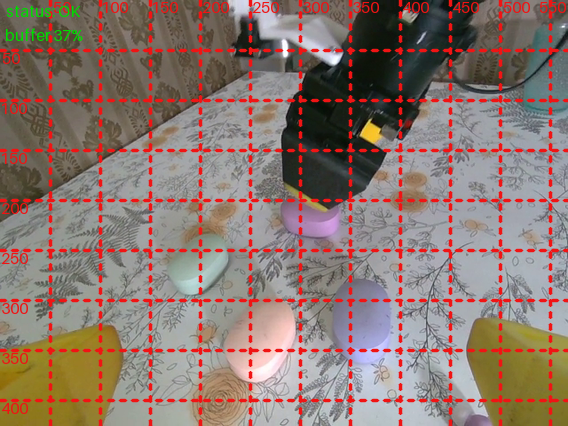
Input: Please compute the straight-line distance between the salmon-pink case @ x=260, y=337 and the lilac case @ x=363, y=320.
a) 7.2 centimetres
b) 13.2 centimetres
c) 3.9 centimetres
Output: a
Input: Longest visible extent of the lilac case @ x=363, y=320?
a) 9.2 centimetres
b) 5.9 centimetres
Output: b
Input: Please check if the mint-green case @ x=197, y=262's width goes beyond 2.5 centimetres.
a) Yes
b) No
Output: a
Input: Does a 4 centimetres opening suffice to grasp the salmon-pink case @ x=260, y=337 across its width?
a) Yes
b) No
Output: b
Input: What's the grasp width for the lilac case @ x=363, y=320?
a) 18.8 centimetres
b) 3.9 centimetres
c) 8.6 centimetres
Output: b
